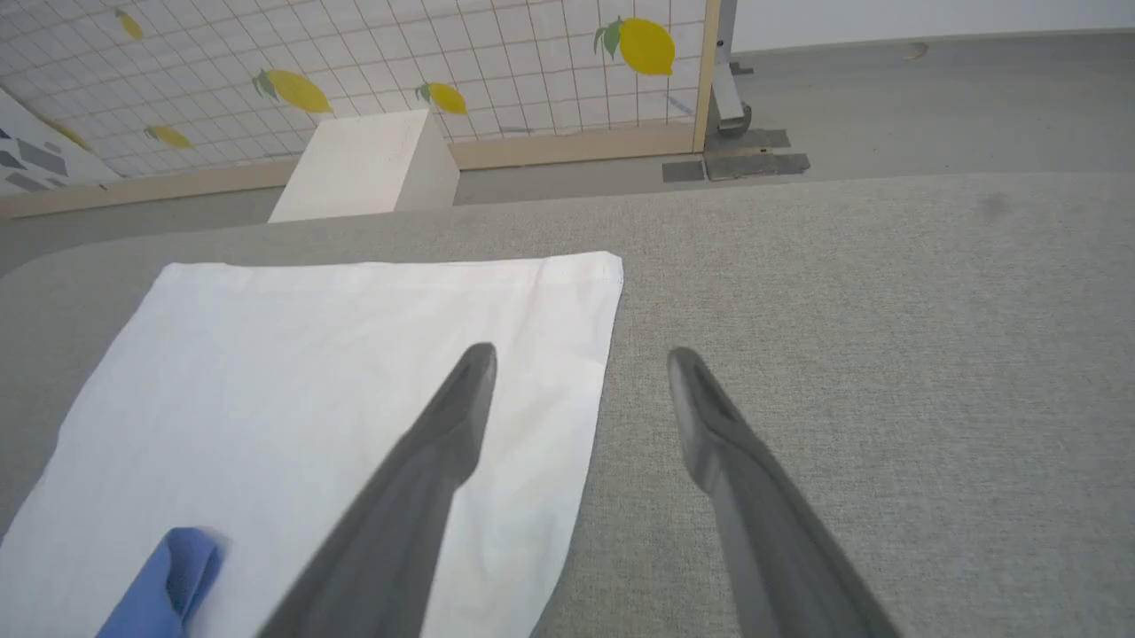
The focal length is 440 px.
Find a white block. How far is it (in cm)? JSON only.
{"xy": [363, 164], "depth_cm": 72.3}
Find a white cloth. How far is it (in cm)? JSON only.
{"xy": [310, 373], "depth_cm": 25.3}
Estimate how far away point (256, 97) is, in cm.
77.1
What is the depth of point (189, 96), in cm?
77.2
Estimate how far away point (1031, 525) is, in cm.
16.6
